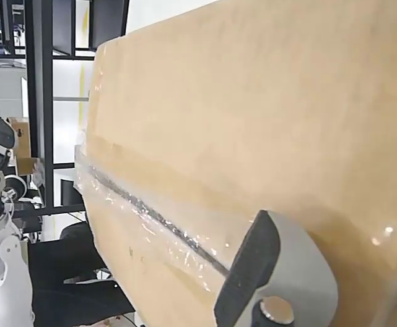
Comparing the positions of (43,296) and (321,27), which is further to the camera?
(43,296)

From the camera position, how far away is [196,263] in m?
0.160

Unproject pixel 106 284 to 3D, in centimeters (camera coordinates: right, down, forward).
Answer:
(-31.9, 43.3, 98.0)

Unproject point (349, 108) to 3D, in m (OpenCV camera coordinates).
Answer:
(0.046, -0.017, 0.110)

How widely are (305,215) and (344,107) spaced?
0.037m

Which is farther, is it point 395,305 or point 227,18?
point 227,18

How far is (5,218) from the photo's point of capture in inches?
17.55

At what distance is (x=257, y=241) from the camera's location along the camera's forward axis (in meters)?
0.098

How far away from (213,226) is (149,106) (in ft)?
0.314

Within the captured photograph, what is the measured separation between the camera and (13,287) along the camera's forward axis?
1.544ft

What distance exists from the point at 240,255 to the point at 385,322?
49 mm

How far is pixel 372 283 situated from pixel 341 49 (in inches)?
2.89

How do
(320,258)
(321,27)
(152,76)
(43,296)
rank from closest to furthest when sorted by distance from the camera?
(320,258), (321,27), (152,76), (43,296)

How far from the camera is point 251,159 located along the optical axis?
0.433 feet

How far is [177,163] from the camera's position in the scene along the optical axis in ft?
0.572

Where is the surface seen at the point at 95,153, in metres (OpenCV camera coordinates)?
(-0.104, -0.008, 0.293)

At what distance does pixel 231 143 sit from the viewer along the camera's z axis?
0.142m

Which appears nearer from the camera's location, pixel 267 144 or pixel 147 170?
pixel 267 144

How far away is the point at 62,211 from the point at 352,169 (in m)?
0.892

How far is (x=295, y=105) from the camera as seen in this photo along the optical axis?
11.8 cm

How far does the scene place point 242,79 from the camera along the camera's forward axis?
0.454 feet

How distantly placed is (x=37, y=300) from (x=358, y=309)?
3.236 ft

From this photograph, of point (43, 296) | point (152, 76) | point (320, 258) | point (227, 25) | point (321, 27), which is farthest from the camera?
point (43, 296)
